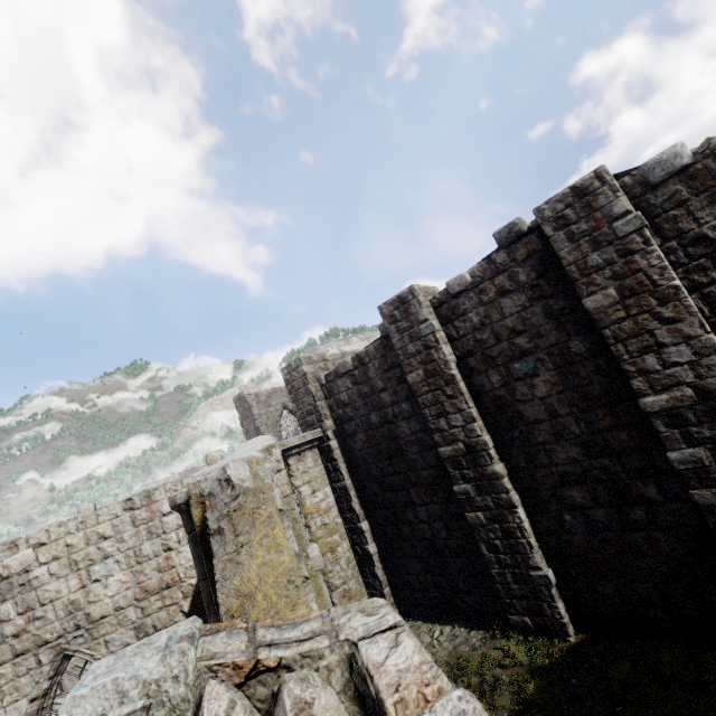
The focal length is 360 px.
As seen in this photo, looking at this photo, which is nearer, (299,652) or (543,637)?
(299,652)

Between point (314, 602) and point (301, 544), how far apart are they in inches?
92.0

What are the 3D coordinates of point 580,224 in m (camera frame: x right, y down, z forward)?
(4.10, -2.47, 6.61)

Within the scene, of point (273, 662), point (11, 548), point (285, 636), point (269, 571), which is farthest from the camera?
point (11, 548)

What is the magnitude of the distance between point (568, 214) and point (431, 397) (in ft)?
15.8

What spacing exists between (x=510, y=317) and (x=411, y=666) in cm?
762

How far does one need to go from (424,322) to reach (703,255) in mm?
5081

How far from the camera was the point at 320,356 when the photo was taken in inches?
507

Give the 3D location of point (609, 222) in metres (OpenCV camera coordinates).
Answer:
(4.44, -2.40, 6.33)

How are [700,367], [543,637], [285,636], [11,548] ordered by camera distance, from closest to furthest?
1. [285,636]
2. [700,367]
3. [543,637]
4. [11,548]

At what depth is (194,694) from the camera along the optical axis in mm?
1379

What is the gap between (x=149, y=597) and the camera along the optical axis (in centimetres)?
861

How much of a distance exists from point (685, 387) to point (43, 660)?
13951 mm

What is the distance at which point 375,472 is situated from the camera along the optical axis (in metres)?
11.0

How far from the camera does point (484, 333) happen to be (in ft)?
27.3

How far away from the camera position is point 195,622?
64.0 inches

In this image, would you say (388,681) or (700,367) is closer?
(388,681)

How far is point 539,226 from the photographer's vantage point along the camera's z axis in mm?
7387

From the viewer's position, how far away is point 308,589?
2900 mm

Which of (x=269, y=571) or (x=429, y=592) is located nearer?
(x=269, y=571)

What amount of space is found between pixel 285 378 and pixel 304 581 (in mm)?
10136

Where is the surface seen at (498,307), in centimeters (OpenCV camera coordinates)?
(317, -115, 808)

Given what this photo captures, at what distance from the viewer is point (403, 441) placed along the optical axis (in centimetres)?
1015
